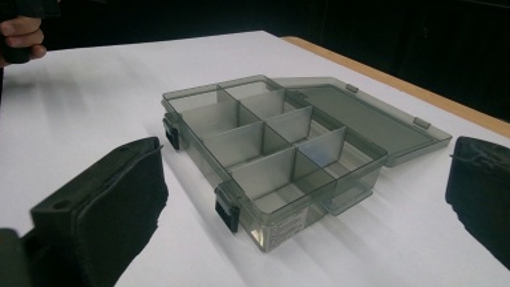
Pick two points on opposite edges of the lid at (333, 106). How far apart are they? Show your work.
Physical size ≈ 20.5 cm
Edges: (277, 78), (425, 153)
Apparent size = √((425 − 277)² + (153 − 78)²) = 166 px
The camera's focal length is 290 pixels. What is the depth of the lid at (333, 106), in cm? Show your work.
Depth = focal length × physical size ÷ apparent size = 290 × 20.5 ÷ 166 = 35.8 cm
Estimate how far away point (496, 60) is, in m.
1.414
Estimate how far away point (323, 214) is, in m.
0.228
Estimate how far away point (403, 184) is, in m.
0.273
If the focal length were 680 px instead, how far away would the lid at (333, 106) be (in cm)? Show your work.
Depth = focal length × physical size ÷ apparent size = 680 × 20.5 ÷ 166 = 84.0 cm
